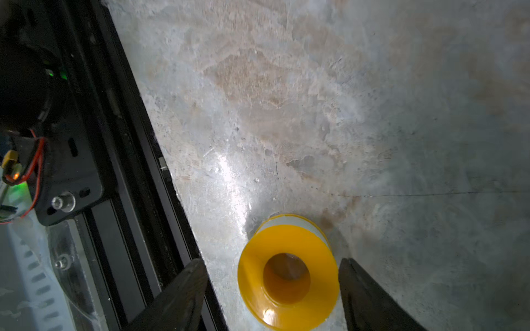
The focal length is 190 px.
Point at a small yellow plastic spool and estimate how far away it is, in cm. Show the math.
Location: (278, 293)
Edges: (237, 275), (337, 269)
Size in the image = √((337 − 237)² + (275 − 269)²) = 100 px
Actual size ≈ 5.9 cm
Depth = focal length × actual size ÷ size in the image = 190 × 5.9 ÷ 100 = 11.2 cm
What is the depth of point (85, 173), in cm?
14.5
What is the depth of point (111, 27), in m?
0.16
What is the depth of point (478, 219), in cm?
11.3
